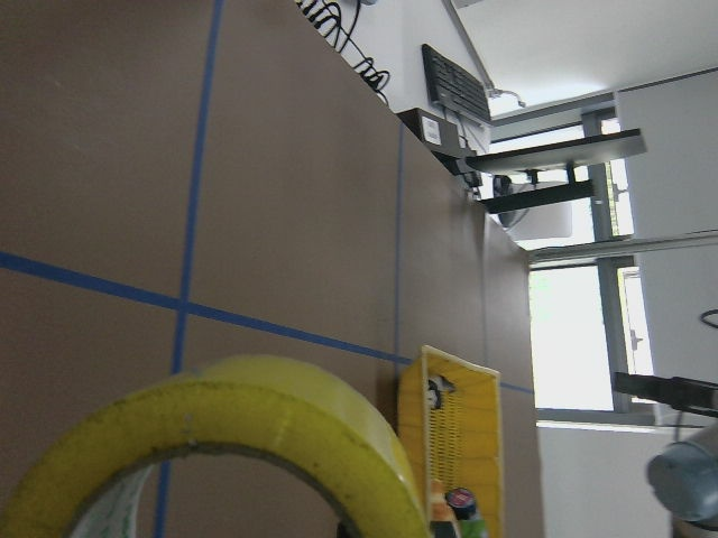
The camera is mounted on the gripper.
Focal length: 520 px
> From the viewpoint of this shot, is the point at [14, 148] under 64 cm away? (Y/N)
Y
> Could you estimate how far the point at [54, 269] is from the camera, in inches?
About 14.5 in.
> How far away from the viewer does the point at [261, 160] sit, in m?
The camera is 0.567 m from the point at [261, 160].
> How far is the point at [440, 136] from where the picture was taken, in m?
Roughly 1.132 m.
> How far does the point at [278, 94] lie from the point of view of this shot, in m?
Approximately 0.601 m.
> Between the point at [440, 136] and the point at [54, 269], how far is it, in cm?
90.7 cm
